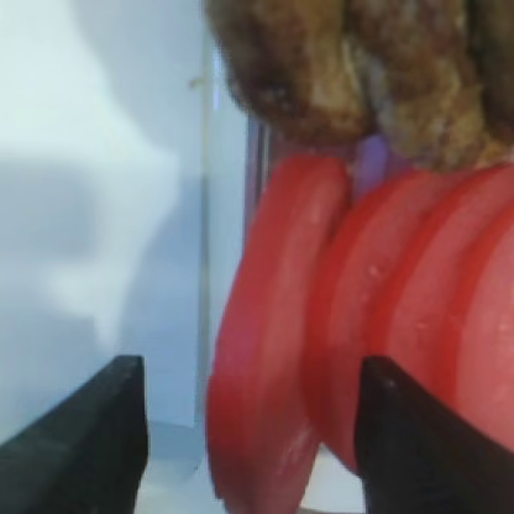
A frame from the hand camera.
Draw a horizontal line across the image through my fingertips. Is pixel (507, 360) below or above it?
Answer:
Above.
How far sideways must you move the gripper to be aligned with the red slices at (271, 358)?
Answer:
Right: 3 millimetres.
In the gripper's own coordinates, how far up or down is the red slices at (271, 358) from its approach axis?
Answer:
Up: 24 millimetres.
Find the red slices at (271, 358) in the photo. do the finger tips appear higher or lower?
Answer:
Lower.
